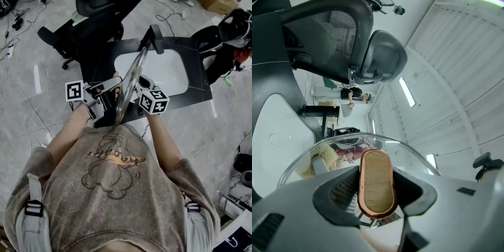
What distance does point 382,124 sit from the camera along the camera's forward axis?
435.1 centimetres

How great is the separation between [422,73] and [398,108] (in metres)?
1.528

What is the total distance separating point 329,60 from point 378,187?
19.55 inches

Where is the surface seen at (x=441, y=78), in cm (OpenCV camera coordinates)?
(142.1, -105.7, 138.4)

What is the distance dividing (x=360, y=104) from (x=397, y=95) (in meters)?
2.448

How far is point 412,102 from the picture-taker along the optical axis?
2.038m

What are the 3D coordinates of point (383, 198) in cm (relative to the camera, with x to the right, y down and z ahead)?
(0.7, 8.1, 7.2)

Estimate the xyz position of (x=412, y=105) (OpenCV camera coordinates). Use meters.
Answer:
(0.928, -0.554, 2.045)

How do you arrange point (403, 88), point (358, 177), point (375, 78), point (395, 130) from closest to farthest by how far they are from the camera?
point (358, 177)
point (375, 78)
point (403, 88)
point (395, 130)

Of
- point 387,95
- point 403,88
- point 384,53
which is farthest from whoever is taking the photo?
point 387,95

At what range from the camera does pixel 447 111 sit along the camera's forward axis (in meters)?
1.443

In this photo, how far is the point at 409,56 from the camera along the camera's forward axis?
2352 millimetres

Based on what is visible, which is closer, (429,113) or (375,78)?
(375,78)

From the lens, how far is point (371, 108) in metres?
5.137

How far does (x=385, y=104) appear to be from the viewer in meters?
4.096

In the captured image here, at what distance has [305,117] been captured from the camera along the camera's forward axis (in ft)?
1.050

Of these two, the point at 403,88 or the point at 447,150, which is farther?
the point at 403,88

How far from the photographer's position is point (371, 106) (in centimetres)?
506.5

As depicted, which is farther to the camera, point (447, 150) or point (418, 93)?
point (418, 93)

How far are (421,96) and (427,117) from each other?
647 mm

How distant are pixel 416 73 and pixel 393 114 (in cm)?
178.6

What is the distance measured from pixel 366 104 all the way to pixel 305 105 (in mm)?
4779

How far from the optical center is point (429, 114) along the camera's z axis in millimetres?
1907
